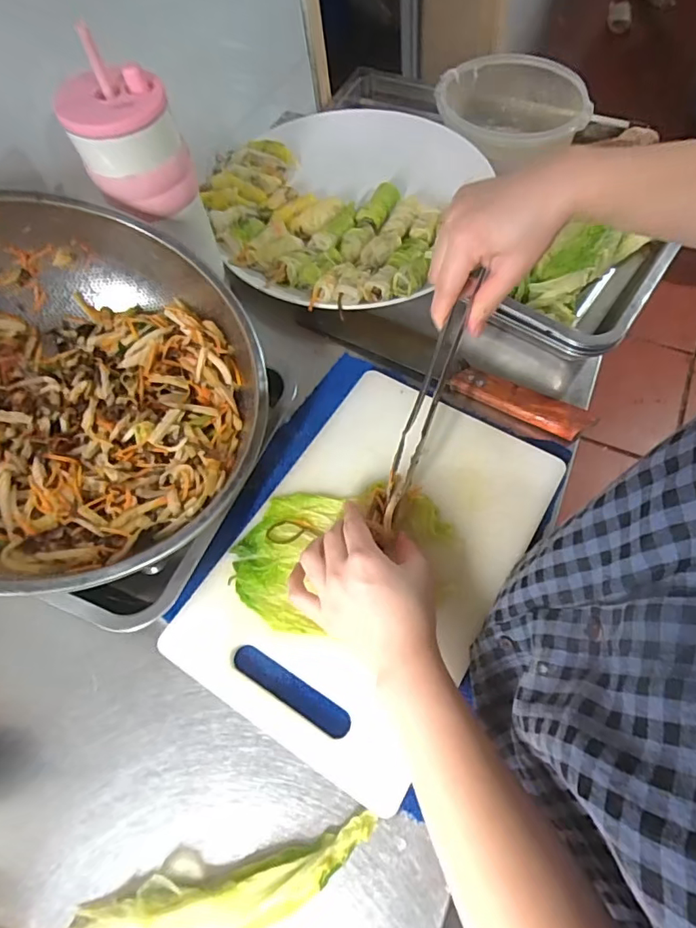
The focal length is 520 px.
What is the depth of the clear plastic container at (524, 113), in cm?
77.7
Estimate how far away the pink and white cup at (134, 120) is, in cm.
42.4
